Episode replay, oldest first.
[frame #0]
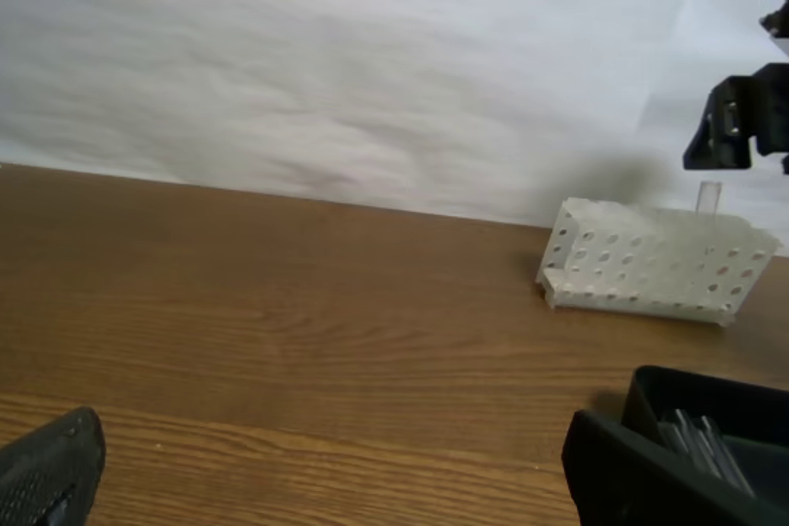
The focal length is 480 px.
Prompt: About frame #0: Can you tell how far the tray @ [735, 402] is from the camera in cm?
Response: 33.2

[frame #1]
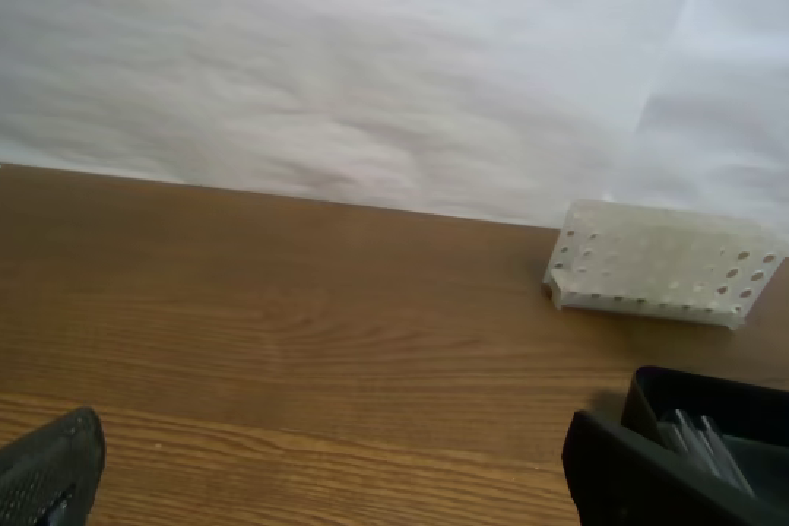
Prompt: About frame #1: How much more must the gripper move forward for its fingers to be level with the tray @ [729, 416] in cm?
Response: 19.8

